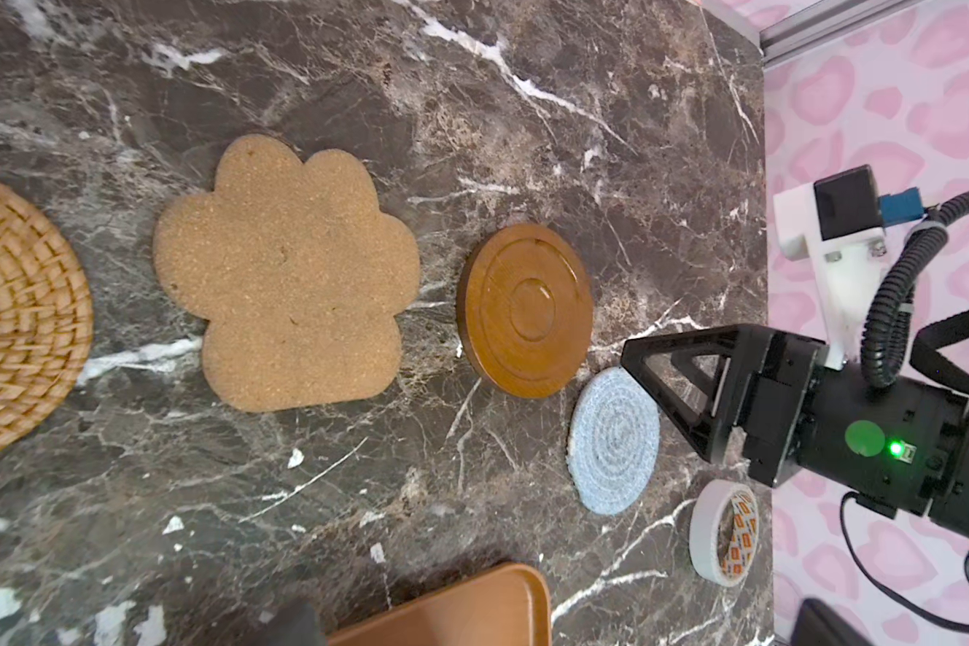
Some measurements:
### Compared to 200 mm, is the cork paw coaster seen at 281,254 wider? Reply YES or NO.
NO

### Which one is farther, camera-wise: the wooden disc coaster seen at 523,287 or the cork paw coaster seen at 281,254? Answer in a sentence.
In this photo, of the wooden disc coaster seen at 523,287 and the cork paw coaster seen at 281,254, the more distant one is the wooden disc coaster.

